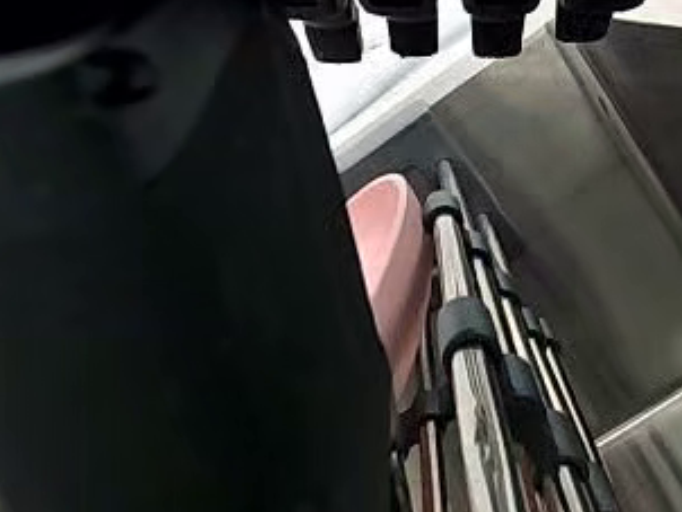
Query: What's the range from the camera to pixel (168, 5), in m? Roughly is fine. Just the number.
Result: 0.05
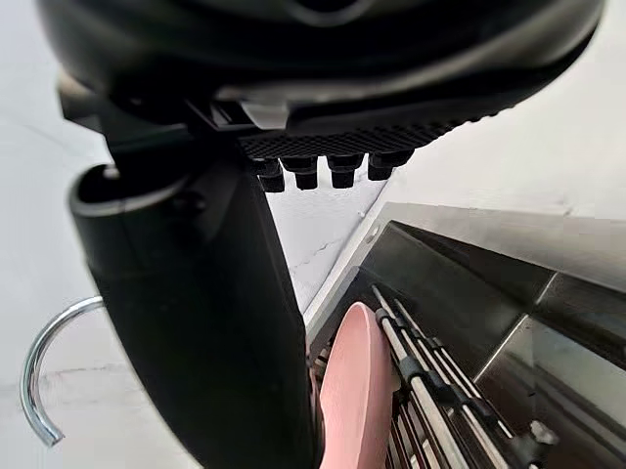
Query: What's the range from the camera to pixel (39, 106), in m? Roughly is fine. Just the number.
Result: 0.42
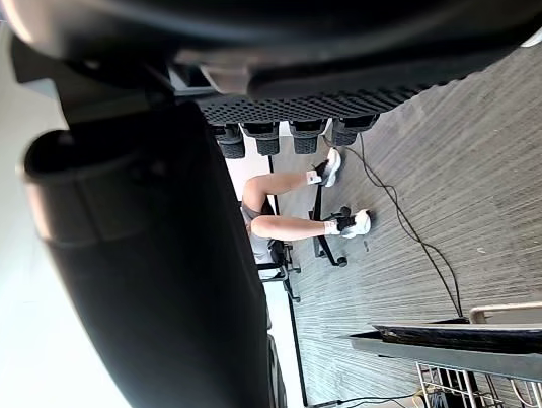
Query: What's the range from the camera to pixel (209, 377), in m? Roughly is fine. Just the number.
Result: 0.06
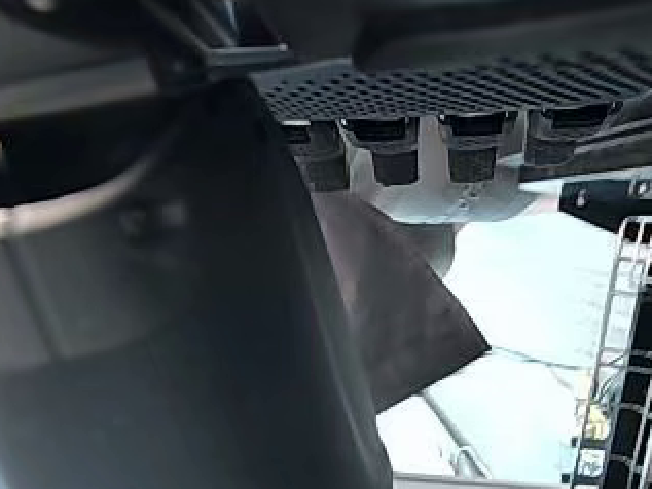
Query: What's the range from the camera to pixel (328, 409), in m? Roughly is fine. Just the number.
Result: 0.06
